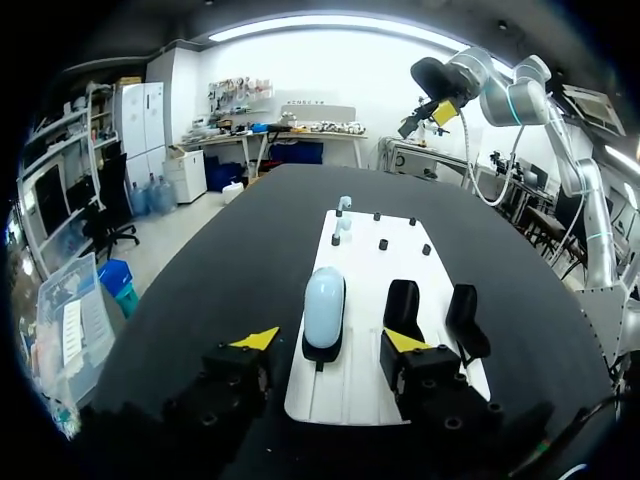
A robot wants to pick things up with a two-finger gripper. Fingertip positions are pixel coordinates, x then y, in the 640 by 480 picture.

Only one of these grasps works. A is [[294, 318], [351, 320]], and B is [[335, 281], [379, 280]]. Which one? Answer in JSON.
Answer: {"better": "A", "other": "misses"}

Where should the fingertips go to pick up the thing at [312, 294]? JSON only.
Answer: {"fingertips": [[290, 317], [356, 325]]}

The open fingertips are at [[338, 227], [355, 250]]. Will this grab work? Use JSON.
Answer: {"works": true}

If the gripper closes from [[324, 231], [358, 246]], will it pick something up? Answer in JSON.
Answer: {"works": true}

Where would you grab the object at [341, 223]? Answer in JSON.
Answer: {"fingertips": [[315, 240], [364, 237]]}

